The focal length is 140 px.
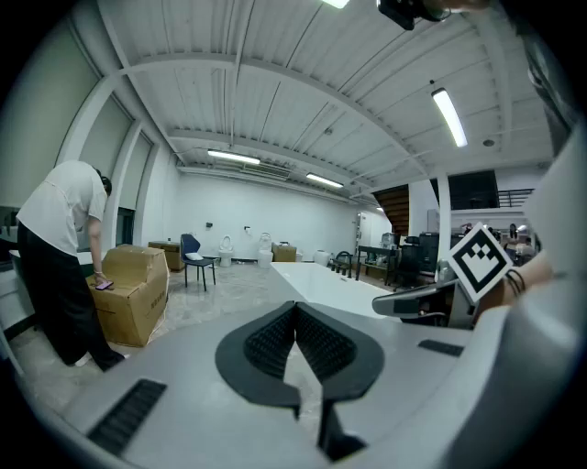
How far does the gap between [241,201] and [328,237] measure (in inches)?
138.06

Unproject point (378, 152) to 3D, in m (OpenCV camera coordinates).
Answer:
(1.900, -1.841, 2.529)

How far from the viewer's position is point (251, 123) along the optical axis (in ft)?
7.025

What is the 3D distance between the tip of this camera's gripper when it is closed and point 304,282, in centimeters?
199.2

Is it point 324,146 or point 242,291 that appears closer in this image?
point 242,291

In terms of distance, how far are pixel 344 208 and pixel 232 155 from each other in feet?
15.454

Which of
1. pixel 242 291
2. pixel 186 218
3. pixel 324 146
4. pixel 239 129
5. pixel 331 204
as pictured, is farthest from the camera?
pixel 331 204

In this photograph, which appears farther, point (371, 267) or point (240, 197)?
point (240, 197)

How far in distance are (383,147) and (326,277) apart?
2862 mm

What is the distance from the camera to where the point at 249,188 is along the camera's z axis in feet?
14.109

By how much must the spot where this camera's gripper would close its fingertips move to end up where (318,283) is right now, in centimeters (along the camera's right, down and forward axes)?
(35.1, 62.5, 174.0)

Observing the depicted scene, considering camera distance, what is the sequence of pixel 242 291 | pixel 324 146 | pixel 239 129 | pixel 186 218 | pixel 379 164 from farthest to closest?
pixel 186 218 → pixel 379 164 → pixel 324 146 → pixel 239 129 → pixel 242 291

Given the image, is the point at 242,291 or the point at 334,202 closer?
the point at 242,291

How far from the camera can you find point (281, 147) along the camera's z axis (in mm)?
2871

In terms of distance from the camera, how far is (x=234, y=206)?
4136 millimetres

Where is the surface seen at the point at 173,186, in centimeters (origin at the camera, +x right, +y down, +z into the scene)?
(-339.8, -139.2, 311.8)

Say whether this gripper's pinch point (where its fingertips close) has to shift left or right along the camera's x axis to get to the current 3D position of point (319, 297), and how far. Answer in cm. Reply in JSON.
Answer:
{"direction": "right", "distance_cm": 35.2}

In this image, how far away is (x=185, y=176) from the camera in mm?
3511

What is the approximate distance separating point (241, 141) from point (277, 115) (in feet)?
3.362

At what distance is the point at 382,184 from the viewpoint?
146.25 inches

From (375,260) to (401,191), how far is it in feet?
8.000

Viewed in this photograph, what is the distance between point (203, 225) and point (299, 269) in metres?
3.443

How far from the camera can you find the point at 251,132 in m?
2.419

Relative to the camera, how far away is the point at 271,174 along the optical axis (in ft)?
12.666

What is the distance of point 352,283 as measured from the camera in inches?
52.35

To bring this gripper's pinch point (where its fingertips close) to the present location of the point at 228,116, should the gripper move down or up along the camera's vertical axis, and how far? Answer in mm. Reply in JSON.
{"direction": "up", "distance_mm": 2232}

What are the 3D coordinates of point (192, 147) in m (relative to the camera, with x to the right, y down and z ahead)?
(-2.620, -2.274, 2.783)
